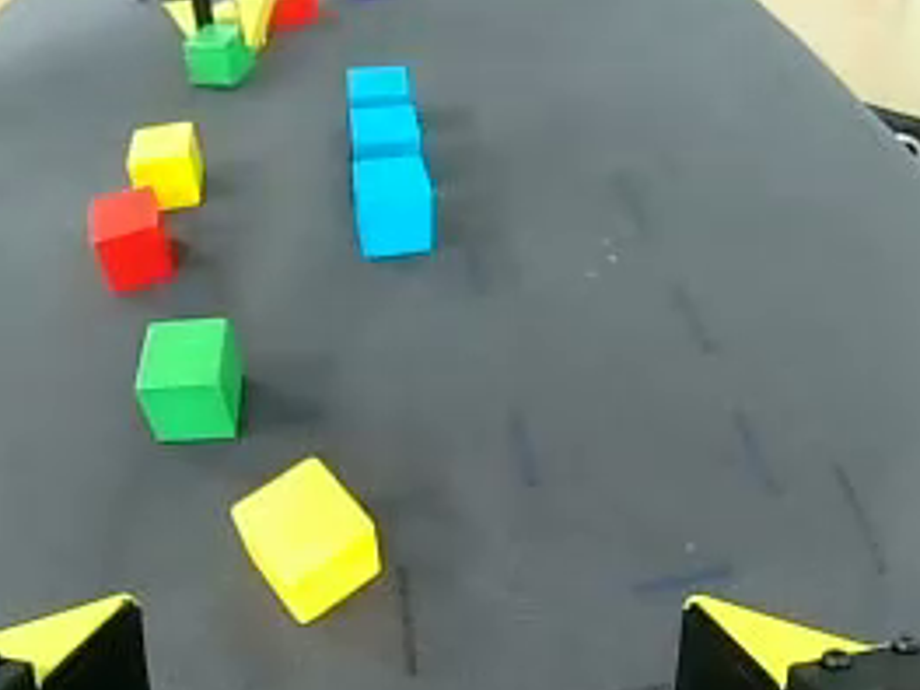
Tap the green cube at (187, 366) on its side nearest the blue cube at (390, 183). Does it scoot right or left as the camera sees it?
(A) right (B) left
(B) left
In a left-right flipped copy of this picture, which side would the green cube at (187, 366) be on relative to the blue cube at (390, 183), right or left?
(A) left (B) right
(B) right
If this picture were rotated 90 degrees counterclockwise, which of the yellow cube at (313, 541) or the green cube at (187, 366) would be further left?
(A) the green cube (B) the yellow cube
(A) the green cube
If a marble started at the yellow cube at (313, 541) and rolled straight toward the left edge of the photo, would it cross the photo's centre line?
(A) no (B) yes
(A) no
